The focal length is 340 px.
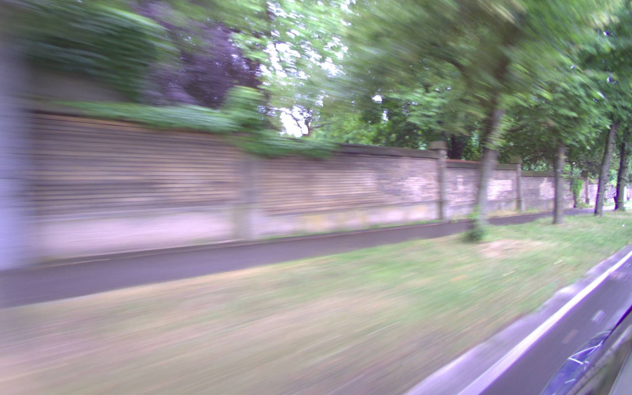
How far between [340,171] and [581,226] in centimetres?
914

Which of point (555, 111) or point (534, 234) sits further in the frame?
point (555, 111)

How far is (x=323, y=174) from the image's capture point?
30.8ft

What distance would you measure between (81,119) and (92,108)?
0.25m

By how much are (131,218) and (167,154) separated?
1343 mm

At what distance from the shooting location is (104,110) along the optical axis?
5718mm

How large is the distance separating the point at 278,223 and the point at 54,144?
4662 mm

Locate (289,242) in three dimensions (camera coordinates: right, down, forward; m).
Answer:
(-0.60, 0.98, 7.67)

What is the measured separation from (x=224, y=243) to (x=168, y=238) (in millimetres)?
1079

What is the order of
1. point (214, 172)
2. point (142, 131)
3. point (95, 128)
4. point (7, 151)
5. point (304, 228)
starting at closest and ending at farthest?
point (7, 151) → point (95, 128) → point (142, 131) → point (214, 172) → point (304, 228)

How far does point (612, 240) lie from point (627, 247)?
38 centimetres

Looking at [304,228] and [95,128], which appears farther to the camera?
[304,228]

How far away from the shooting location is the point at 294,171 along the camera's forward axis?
8.70 metres

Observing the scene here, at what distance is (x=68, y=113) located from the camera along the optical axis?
538 centimetres

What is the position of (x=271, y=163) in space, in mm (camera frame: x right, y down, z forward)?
(-1085, -805, 8192)

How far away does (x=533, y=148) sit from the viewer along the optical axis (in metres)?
30.2

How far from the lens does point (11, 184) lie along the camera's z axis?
4.70 m

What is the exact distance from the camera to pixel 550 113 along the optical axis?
1236 centimetres

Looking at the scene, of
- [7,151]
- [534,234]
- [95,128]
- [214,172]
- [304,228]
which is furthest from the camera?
[534,234]

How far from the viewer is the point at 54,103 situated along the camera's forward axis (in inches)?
212

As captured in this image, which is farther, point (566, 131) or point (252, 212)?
point (566, 131)

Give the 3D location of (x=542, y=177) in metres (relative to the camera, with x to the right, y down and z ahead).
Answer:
(14.57, -1.25, 22.06)

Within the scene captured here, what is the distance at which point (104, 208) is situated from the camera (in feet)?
19.4
